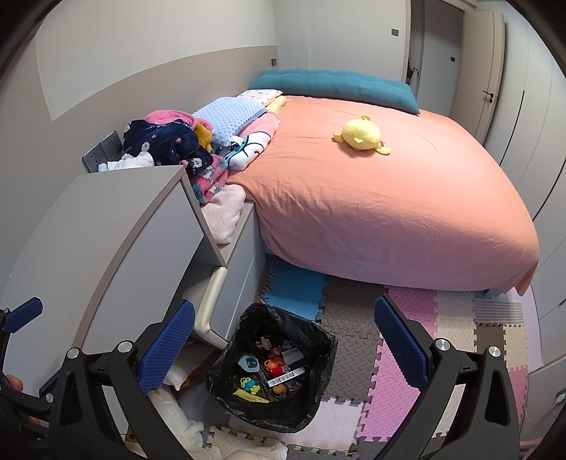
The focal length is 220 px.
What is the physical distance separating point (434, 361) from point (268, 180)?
747mm

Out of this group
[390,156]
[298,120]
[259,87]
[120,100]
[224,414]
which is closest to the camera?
[120,100]

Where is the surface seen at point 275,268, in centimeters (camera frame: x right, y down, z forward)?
(-3.9, 14.5, 106.6)

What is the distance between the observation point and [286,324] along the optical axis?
68.3 centimetres

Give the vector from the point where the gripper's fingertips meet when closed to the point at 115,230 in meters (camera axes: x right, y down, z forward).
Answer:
(-0.251, -0.049, 0.126)

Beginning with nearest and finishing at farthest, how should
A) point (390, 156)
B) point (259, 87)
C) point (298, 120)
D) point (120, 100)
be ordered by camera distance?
point (120, 100) < point (390, 156) < point (298, 120) < point (259, 87)

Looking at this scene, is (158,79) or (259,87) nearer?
(158,79)

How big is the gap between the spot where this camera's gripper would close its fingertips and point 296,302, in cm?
86.0

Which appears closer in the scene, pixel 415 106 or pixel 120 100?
pixel 120 100

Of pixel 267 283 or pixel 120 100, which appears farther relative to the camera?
pixel 267 283

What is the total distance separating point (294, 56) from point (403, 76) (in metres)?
1.385

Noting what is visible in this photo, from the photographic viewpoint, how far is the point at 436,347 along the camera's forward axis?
0.203 feet

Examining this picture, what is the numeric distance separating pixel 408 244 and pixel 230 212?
2.080 feet

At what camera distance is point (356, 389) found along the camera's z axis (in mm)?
672

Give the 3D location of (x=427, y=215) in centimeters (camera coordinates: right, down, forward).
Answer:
(51.6, -8.2, 64.9)

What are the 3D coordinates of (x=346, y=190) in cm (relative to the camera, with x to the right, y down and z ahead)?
(21.9, -16.4, 71.4)

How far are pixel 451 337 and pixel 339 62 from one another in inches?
112.08

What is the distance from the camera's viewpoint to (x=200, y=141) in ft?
2.104

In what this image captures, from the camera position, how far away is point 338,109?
1.252m

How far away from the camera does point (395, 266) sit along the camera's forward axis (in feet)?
2.634

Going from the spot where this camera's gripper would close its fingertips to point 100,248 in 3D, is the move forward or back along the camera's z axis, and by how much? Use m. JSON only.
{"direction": "forward", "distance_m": 0.107}

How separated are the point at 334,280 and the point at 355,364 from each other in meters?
0.409

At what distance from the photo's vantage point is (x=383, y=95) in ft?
4.303

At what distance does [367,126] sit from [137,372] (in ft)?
3.439

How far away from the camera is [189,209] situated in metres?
0.398

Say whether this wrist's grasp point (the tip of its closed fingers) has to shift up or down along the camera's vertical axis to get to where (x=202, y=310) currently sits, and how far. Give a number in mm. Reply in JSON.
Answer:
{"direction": "down", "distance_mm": 144}

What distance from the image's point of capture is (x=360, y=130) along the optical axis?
82.6cm
